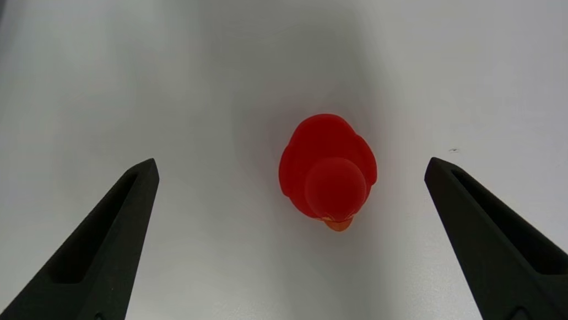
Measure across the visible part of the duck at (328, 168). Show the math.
True span ≈ 4.7 cm
Endpoints: (304, 213), (351, 127)
Span in the image = √((351 − 304)² + (213 − 127)²) = 98 px
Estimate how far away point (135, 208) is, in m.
0.10
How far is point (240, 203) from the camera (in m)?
0.19
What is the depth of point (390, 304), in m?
0.19
